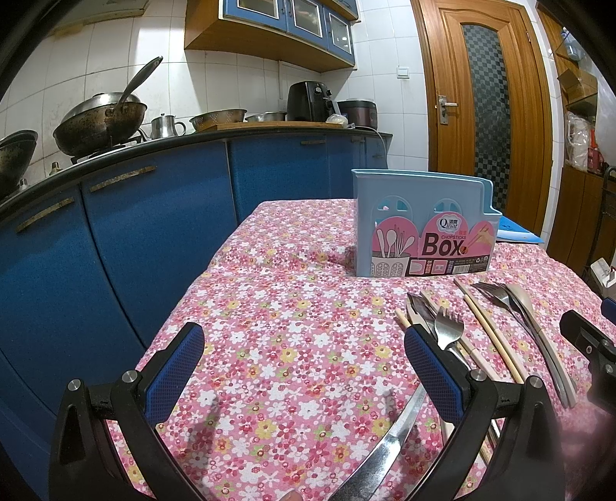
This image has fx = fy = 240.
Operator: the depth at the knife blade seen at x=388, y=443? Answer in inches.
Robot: In this image, the depth of the knife blade seen at x=388, y=443 is roughly 3.7 inches.
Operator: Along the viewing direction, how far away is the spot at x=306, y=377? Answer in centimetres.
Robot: From the viewpoint of this photo, the spot at x=306, y=377 is 14.5 centimetres away.
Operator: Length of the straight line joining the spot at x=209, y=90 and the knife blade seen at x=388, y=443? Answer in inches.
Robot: Measured in 3D, the distance from the spot at x=209, y=90 to the knife blade seen at x=388, y=443 is 50.8 inches.
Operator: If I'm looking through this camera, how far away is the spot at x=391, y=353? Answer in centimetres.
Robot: In camera coordinates, the spot at x=391, y=353 has a depth of 15.6 centimetres.
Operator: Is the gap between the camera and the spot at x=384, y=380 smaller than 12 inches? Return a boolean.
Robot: True
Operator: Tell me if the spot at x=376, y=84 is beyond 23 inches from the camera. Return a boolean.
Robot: True
